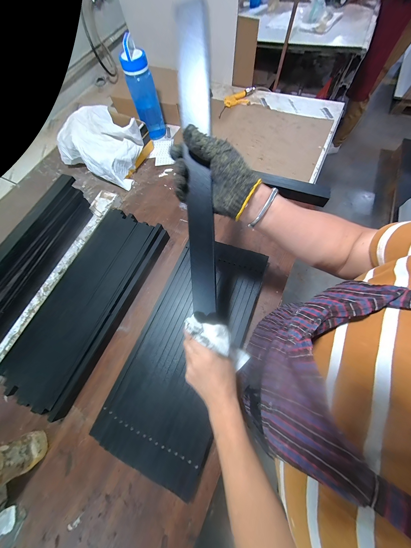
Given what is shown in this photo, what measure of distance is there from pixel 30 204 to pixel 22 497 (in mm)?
885

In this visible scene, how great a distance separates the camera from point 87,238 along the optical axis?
23.38 inches

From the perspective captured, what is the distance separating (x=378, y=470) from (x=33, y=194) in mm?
1129

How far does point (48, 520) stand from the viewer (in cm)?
37.3

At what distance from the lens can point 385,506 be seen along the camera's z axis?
11.4 cm

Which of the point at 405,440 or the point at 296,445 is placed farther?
the point at 296,445

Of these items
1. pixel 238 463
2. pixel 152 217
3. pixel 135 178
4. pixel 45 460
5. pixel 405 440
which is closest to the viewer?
pixel 405 440

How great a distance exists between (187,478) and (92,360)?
35.7 centimetres

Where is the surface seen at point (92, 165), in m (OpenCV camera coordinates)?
(-0.433, -0.414, 0.684)

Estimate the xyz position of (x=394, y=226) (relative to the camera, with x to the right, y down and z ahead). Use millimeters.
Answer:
(234, -59, 220)

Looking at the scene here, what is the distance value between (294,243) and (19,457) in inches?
26.55

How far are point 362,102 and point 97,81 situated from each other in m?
2.30

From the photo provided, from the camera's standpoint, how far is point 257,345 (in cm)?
36.3

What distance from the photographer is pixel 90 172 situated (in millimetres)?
749

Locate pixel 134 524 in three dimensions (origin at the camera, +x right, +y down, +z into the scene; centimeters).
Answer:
(-14.5, 51.1, 36.3)

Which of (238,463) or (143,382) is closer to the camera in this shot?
(238,463)

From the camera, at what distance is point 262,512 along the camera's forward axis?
21.4 cm

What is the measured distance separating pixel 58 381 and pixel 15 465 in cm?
14.6

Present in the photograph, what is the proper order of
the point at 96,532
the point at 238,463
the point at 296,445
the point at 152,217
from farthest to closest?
the point at 152,217 → the point at 96,532 → the point at 238,463 → the point at 296,445

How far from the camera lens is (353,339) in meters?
0.18

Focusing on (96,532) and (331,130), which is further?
(331,130)

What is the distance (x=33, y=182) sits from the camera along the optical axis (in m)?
0.76

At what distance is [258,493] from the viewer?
0.740 feet
